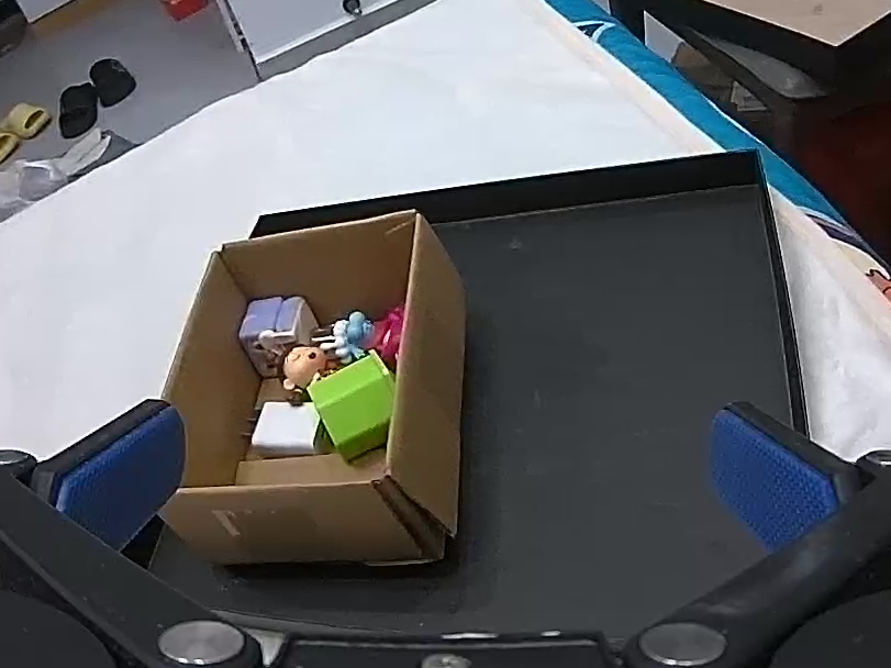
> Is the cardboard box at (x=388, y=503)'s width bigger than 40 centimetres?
no
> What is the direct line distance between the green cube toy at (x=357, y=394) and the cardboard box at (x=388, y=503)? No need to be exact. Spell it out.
ten centimetres
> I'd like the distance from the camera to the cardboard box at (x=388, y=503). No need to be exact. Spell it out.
thirty-eight centimetres
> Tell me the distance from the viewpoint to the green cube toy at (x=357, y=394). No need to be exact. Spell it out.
forty-six centimetres
